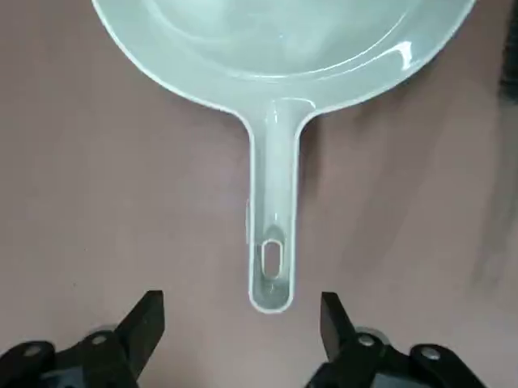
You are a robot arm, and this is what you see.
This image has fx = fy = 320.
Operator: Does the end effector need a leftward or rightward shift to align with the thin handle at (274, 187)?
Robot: right
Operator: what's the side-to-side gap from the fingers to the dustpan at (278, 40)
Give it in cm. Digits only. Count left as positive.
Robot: -1.9
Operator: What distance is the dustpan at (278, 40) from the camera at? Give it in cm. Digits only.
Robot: 21.3
